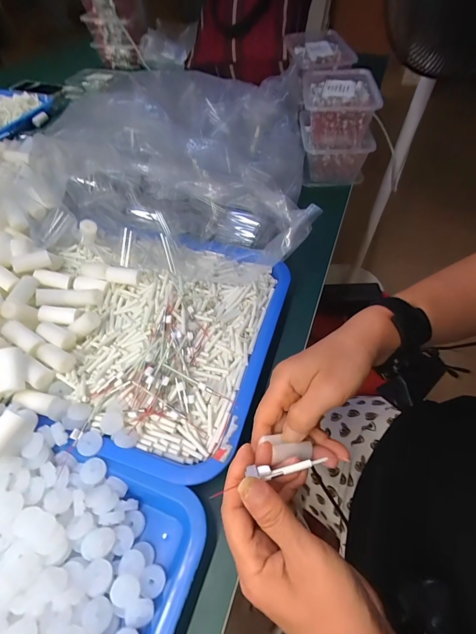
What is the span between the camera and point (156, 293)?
1.269 ft

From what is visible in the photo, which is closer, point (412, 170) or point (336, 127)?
point (336, 127)

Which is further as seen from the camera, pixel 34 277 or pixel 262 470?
pixel 34 277

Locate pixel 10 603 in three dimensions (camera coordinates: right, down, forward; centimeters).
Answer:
(-16.2, 20.4, 22.9)

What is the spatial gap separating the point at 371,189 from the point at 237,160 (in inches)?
38.37

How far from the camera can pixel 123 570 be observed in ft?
0.813

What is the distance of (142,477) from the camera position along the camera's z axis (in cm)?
28.2

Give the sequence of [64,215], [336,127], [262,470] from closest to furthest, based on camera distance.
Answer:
1. [262,470]
2. [64,215]
3. [336,127]

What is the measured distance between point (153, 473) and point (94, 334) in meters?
0.175

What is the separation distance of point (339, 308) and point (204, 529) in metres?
0.551

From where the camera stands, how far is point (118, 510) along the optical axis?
27.4 centimetres

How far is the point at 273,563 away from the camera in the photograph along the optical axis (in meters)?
0.200

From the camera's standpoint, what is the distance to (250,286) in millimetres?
399

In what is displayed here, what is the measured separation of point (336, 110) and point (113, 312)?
1.448 ft

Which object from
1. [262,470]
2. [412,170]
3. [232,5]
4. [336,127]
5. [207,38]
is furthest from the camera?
[412,170]

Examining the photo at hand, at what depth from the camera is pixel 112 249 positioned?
17.03 inches

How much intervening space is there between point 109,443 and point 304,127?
22.40 inches

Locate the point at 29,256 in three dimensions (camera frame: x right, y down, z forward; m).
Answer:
(-0.248, -0.072, 0.384)

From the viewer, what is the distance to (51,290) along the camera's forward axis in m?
0.390

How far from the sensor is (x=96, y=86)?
800 millimetres

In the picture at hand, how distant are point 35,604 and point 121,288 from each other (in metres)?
0.296

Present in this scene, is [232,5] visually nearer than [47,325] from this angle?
No

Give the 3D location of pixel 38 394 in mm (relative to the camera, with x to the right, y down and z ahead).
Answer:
(-195, 76, 315)
